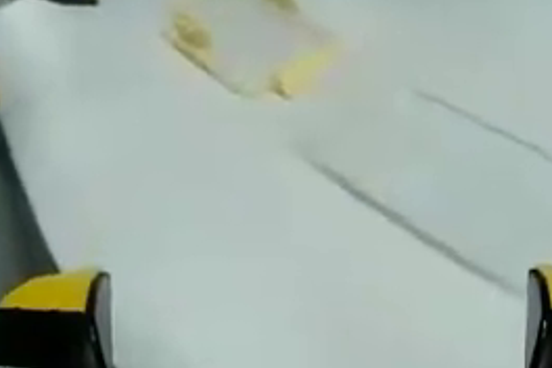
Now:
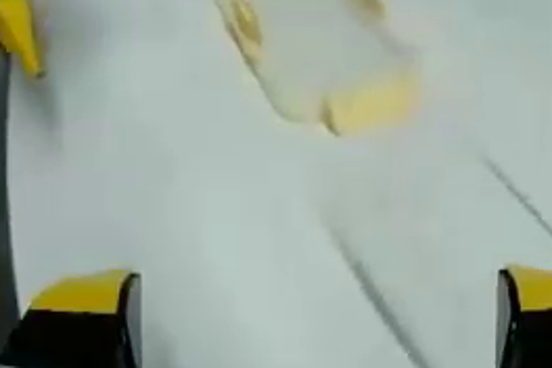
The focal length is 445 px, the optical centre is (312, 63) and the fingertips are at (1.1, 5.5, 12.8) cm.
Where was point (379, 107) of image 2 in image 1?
[316, 73]
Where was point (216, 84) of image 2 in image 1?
[172, 88]
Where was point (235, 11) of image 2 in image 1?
[178, 30]
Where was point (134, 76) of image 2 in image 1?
[99, 100]
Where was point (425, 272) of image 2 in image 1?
[395, 172]
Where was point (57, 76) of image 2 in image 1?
[33, 117]
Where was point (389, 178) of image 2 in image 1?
[341, 117]
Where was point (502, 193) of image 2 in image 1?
[443, 111]
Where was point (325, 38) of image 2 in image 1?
[257, 36]
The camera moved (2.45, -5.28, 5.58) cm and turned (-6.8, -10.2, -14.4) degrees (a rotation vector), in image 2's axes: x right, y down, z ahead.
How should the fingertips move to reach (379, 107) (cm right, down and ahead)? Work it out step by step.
In image 1: (316, 73)
Lens distortion: small
With the camera's turn undone = (316, 73) rotated by (6.8, 10.2, 14.4) degrees = (400, 31)
Parallax in y = 31 - 107 = -76 px
Pixels from centre = 31 - 63 = -32 px
Depth = (focal length * move down - pixels from centre * move ahead) / parallax = (445 * (-5.28) - (-32) * 5.58) / (-76) = (-2349.6 - (-178.56)) / (-76) = -2171.04 / (-76) = 28.6 cm
Right of the camera = (x - centre x) * depth / focal length = (379 - 312) * 28.6 / 445 = 4.3 cm
Down from the camera = (y - centre y) * depth / focal length = (107 - 63) * 28.6 / 445 = 2.8 cm
Offset = (right, down, depth) - fingertips = (4.3, 2.8, 28.6) - (1.1, 5.5, 12.8) = (3.2, -2.7, 15.8) cm
Is that point where the fingertips would close? no
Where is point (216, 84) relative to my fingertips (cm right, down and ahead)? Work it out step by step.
In image 1: (172, 88)
Lens distortion: small
With the camera's turn undone = (172, 88) rotated by (6.8, 10.2, 14.4) degrees = (259, 11)
Parallax in y = 11 - 84 = -73 px
Pixels from centre = 11 - 63 = -52 px
Depth = (focal length * move down - pixels from centre * move ahead) / parallax = (445 * (-5.28) - (-52) * 5.58) / (-73) = (-2349.6 - (-290.16)) / (-73) = -2059.44 / (-73) = 28.2 cm
Right of the camera = (x - centre x) * depth / focal length = (216 - 312) * 28.2 / 445 = -6.1 cm
Down from the camera = (y - centre y) * depth / focal length = (84 - 63) * 28.2 / 445 = 1.3 cm
Offset = (right, down, depth) - fingertips = (-6.1, 1.3, 28.2) - (1.1, 5.5, 12.8) = (-7.2, -4.2, 15.4) cm
Is that point where the fingertips would close? no
